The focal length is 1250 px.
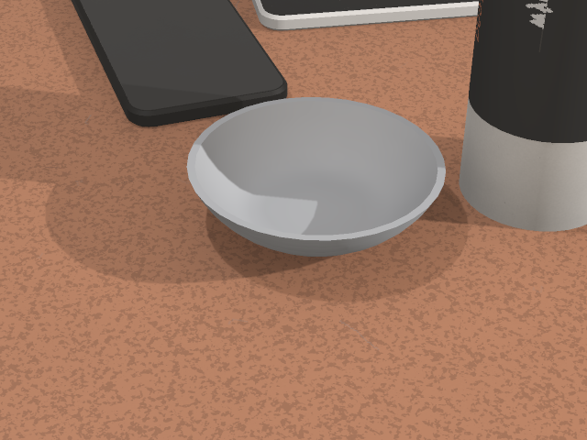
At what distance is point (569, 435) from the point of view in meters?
0.39

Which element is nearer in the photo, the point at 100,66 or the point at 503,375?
the point at 503,375

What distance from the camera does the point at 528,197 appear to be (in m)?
0.47

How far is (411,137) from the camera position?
488 mm

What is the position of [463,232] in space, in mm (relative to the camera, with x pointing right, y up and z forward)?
(65, -5, 476)

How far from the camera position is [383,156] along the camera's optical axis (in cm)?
49.6

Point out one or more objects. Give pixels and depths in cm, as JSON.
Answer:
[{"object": "bowl", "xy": [315, 174], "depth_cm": 49.9}]

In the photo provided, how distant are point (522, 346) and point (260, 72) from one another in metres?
0.19

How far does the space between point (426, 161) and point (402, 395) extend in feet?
0.36

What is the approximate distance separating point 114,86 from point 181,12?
0.229 ft

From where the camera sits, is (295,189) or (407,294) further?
(295,189)

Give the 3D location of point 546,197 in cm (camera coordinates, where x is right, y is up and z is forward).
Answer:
(9.5, 0.8, 46.8)

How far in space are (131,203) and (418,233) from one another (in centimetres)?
11.2

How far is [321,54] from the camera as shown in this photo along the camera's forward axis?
1.929 feet

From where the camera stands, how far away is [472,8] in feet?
2.03

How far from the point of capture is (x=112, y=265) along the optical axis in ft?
1.50

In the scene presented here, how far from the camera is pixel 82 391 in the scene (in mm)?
403

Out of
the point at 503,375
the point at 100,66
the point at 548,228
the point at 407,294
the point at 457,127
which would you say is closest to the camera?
the point at 503,375
